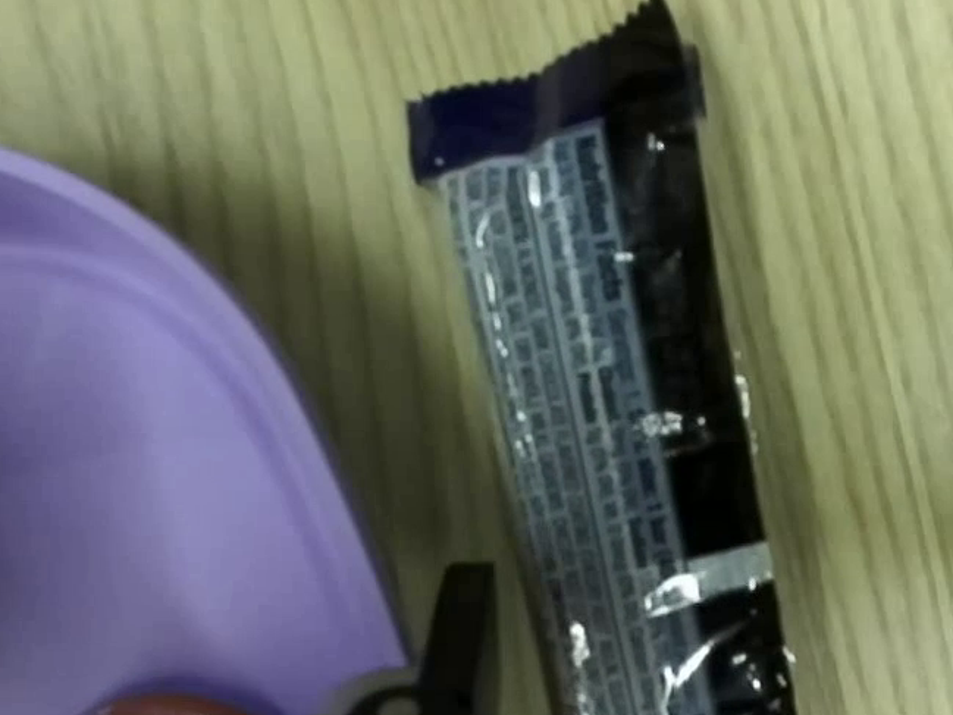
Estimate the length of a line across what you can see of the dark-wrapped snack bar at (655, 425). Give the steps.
True span ≈ 3.8 cm
Edge pixels: (498, 451), (747, 411)
Span in the image = √((747 - 498)² + (451 - 411)²) = 252 px
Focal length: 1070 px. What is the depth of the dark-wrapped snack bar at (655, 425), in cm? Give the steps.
Depth = focal length × true span / span in the image = 1070 × 3.8 / 252 = 16.1 cm
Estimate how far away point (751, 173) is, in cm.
16.8
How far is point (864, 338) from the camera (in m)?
0.17
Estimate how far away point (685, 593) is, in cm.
16.3
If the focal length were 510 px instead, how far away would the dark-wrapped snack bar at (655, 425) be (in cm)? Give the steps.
Depth = focal length × true span / span in the image = 510 × 3.8 / 252 = 7.7 cm
